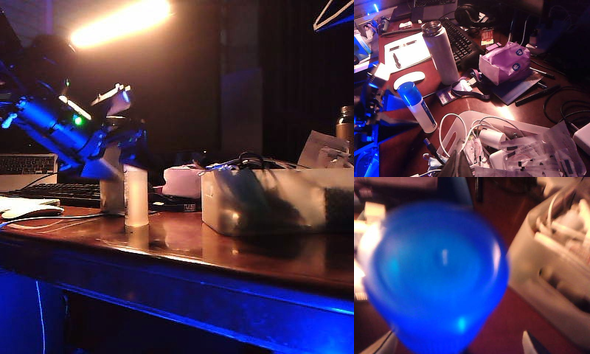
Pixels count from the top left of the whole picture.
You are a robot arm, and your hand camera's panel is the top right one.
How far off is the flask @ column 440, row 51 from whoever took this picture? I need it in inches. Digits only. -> 18.8
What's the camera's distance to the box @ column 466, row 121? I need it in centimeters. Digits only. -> 35.4
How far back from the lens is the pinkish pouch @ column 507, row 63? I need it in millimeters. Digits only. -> 488
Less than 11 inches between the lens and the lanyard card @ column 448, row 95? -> no
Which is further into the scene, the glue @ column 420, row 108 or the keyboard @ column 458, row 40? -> keyboard
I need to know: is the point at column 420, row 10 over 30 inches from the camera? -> yes
